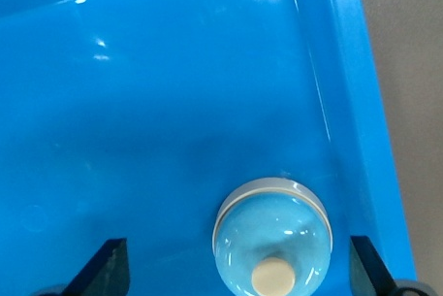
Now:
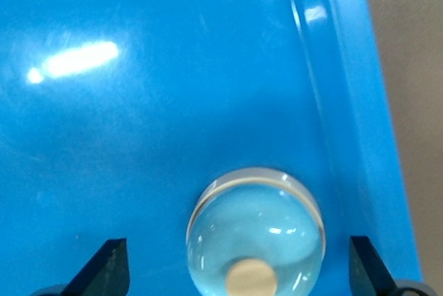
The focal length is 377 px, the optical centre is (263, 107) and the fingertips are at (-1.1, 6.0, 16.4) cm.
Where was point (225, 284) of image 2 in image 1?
[250, 279]
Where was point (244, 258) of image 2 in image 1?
[266, 257]
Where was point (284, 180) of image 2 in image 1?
[295, 187]
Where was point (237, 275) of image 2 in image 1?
[261, 271]
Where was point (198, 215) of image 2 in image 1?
[223, 220]
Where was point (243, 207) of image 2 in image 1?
[263, 213]
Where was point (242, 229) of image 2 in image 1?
[263, 232]
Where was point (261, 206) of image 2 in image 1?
[277, 212]
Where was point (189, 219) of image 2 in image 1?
[213, 222]
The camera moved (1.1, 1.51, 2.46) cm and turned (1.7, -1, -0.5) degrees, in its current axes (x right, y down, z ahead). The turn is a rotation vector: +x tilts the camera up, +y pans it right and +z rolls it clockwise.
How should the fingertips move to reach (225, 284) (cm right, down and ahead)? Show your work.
Same point in image 1: (250, 279)
Lens distortion: small
With the camera's turn undone = (250, 279) rotated by (-1.7, 1, 0.5) degrees = (255, 293)
Disparity in x = 255 - 225 = 30 px
Pixels from centre = 255 - 263 = -8 px
Depth = (focal length · move right - pixels from centre · move ahead) / disparity = (377 · 1.1 - (-8) · 2.46) / 30 = (414.7 - (-19.68)) / 30 = 434.38 / 30 = 14.5 cm
Right of the camera = (x - centre x) · depth / focal length = (225 - 263) · 14.5 / 377 = -1.5 cm
Down from the camera = (y - centre y) · depth / focal length = (284 - 107) · 14.5 / 377 = 6.8 cm
From the fingertips = (right, down, depth) - fingertips = (-1.5, 6.8, 14.5) - (-1.1, 6.0, 16.4) = (-0.4, 0.8, -1.9) cm
Between the fingers? yes
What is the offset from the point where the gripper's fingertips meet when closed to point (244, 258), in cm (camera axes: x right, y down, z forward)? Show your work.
Same point in image 1: (266, 257)
Lens distortion: small
With the camera's turn undone = (266, 257) rotated by (-1.7, 1, 0.5) degrees = (271, 270)
Disparity in x = 271 - 244 = 27 px
Pixels from centre = 271 - 263 = 8 px
Depth = (focal length · move right - pixels from centre · move ahead) / disparity = (377 · 1.1 - 8 · 2.46) / 27 = (414.7 - 19.68) / 27 = 395.02 / 27 = 14.6 cm
Right of the camera = (x - centre x) · depth / focal length = (244 - 263) · 14.6 / 377 = -0.7 cm
Down from the camera = (y - centre y) · depth / focal length = (258 - 107) · 14.6 / 377 = 5.8 cm
From the fingertips = (right, down, depth) - fingertips = (-0.7, 5.8, 14.6) - (-1.1, 6.0, 16.4) = (0.4, -0.2, -1.8) cm
Between the fingers? yes
